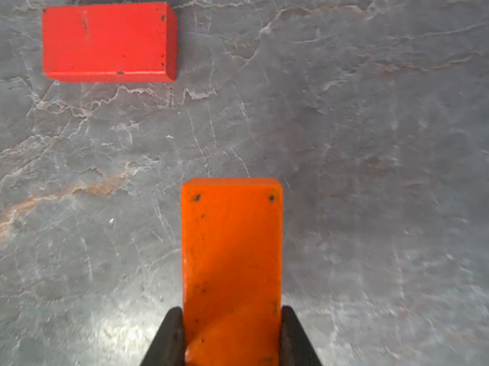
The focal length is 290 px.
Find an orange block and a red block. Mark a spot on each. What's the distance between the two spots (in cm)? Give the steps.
Orange block: pixel (232, 209), depth ≈ 8.2 cm
Red block: pixel (105, 42), depth ≈ 13.4 cm
Gap across the image ≈ 8.9 cm
Depth gap = 13.4 - 8.2 = 5.2 cm
Total distance = sqrt(gap across the image^2 + depth gap^2) = sqrt(8.9^2 + 5.2^2) = 10.3 cm
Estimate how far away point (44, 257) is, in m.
0.161
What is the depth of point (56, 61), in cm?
13.7
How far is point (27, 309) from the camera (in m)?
0.164
